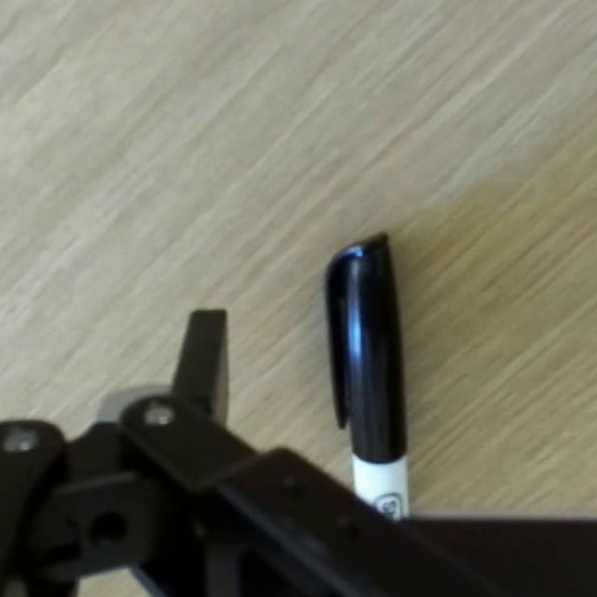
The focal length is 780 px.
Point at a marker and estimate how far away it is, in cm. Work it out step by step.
Position in the image: (363, 332)
Edges: (332, 380), (402, 375)
Apparent span = √((402 - 332)² + (380 - 375)²) = 70 px
Physical span ≈ 1.7 cm
Depth = focal length × physical span / apparent span = 780 × 1.7 / 70 = 18.9 cm
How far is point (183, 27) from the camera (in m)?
0.168
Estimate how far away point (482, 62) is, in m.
0.168
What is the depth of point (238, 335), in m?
0.184
